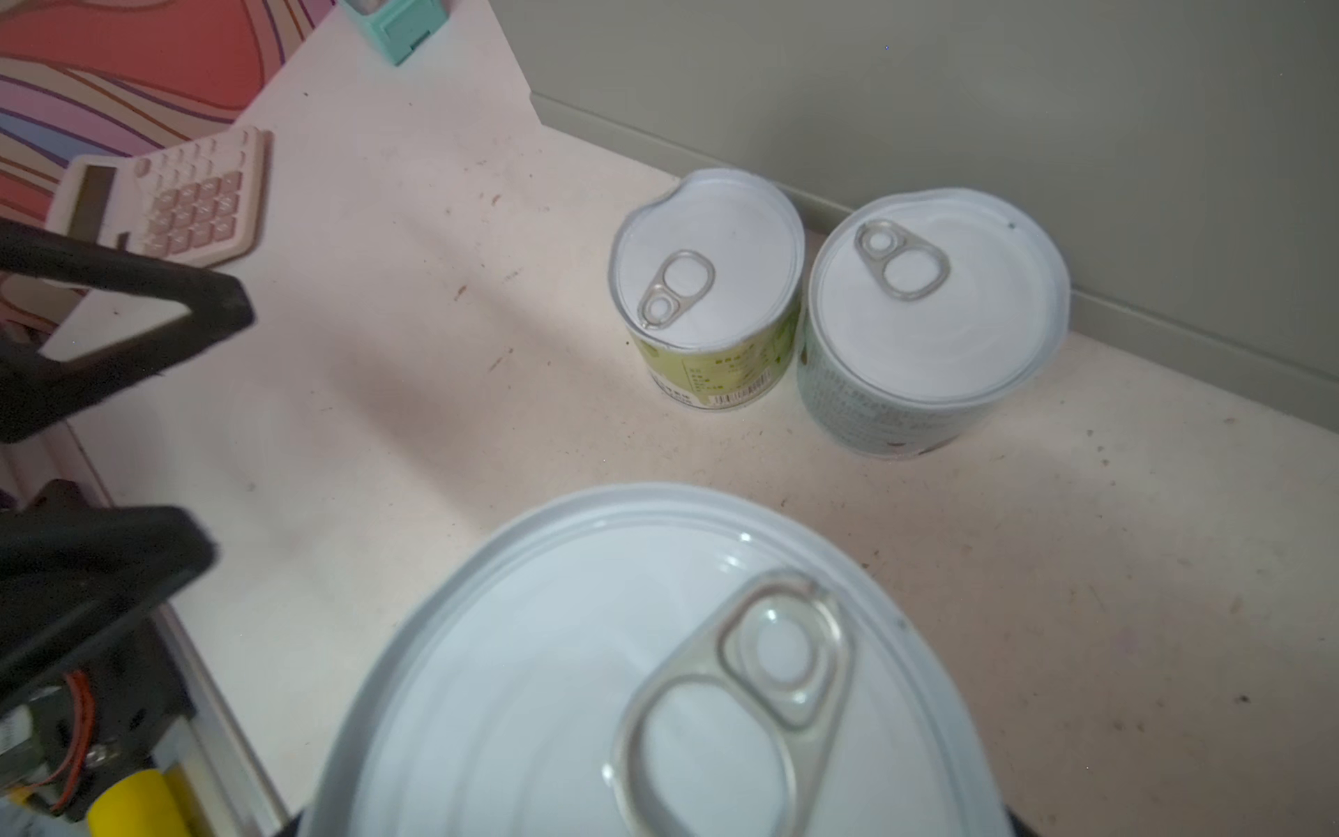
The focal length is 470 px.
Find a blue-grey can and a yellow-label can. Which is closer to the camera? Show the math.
Blue-grey can: pixel (935, 319), depth ≈ 15.0 cm
Yellow-label can: pixel (653, 689), depth ≈ 8.2 cm
Compare the depths: 8.2 < 15.0
Answer: yellow-label can
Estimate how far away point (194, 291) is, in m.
0.140
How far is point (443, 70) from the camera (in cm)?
35.8
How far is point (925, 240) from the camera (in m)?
0.157
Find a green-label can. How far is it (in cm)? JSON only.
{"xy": [706, 290], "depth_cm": 17.3}
